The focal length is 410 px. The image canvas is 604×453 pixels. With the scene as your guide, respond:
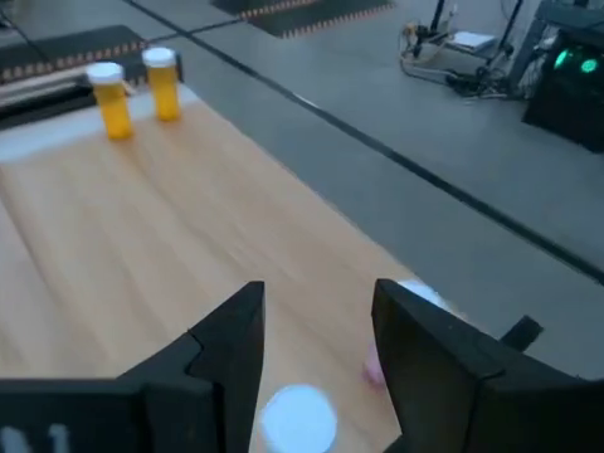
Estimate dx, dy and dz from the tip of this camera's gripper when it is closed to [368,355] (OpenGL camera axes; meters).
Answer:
(0.031, -0.052, -0.112)

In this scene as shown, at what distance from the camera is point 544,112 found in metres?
2.42

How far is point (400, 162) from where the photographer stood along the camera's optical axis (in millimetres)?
2030

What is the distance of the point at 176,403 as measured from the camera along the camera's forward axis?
0.138 feet

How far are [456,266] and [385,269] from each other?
1415mm

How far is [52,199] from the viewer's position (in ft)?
0.96

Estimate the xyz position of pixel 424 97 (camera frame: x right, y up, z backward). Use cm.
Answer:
(76.1, 80.3, -254.5)

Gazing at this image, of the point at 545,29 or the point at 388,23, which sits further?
the point at 388,23

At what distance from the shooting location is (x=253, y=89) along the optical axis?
2453mm

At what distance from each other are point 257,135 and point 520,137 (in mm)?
1462

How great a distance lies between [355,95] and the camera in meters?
2.51

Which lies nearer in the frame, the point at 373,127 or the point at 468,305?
the point at 468,305

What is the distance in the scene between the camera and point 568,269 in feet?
5.27

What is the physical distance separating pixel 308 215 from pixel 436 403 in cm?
23.2

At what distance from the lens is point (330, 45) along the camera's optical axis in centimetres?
304.3

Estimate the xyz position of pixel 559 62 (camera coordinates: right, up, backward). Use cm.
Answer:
(140.6, 89.9, -225.5)

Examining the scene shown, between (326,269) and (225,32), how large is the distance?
3268 mm

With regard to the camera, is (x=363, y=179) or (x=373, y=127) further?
(x=373, y=127)

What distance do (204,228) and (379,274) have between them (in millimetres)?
124

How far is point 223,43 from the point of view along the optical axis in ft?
9.61

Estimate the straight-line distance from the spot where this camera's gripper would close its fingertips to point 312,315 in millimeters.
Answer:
134

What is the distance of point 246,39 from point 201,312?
316.1cm

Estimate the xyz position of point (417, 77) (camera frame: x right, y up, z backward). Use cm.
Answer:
(77.4, 100.7, -275.7)

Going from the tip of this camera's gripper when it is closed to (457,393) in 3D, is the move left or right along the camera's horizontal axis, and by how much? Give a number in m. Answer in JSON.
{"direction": "right", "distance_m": 0.019}

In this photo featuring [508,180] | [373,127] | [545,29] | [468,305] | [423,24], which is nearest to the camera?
[468,305]

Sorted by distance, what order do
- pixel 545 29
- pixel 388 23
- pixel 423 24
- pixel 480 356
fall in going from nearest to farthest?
pixel 480 356 → pixel 545 29 → pixel 423 24 → pixel 388 23

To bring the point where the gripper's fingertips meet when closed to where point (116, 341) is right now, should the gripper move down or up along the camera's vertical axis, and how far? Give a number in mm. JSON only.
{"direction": "down", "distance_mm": 45}
